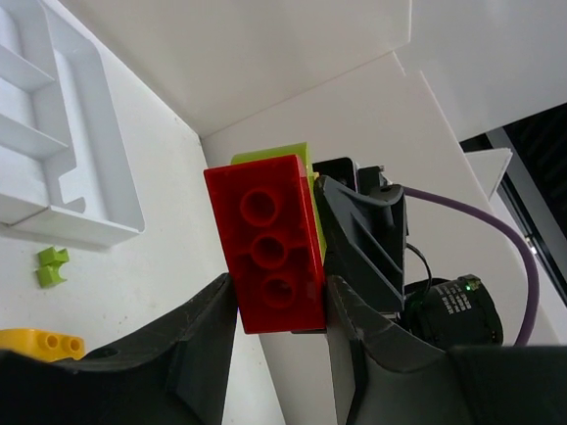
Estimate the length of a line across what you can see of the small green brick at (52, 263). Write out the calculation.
Actual size ~ 3.4 cm
Opposite edges: (51, 286), (53, 246)
Size in the image = sqrt((53 - 51)**2 + (286 - 246)**2) = 40 px
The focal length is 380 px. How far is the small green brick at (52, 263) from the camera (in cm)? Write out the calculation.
Distance from the camera = focal length * actual size / size in the image = 380 * 3.4 / 40 = 32.3 cm
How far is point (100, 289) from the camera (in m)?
0.390
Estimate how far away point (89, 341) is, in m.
0.350
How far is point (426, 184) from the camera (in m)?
0.822
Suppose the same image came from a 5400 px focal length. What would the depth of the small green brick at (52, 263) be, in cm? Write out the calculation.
Distance from the camera = focal length * actual size / size in the image = 5400 * 3.4 / 40 = 459.0 cm
